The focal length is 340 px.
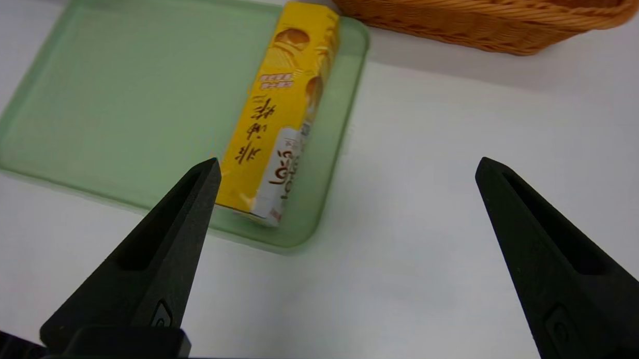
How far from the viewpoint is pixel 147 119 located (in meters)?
0.371

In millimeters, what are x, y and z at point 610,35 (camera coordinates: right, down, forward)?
(320, -159, 369)

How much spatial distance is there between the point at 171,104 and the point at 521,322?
16.07 inches

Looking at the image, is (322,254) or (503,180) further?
(322,254)

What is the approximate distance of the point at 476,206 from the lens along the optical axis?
1.053ft

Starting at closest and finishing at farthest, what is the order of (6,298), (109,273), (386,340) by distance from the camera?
(109,273), (386,340), (6,298)

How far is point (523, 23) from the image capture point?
11.69 inches

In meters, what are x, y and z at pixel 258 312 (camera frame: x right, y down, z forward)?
(-0.056, 0.122, 0.304)

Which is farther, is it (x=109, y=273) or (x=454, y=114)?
(x=454, y=114)

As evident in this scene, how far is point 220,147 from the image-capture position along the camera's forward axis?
1.163 ft

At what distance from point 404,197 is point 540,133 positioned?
15.5 centimetres

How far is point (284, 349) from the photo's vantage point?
0.293 meters

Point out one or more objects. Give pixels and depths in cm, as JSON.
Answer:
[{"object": "carton", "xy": [282, 119], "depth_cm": 29.2}]

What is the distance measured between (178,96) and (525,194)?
1.210 feet

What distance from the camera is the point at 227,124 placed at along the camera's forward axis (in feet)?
1.189

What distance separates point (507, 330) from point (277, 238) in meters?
0.219

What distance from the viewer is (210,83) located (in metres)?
0.379

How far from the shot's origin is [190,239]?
0.301 ft
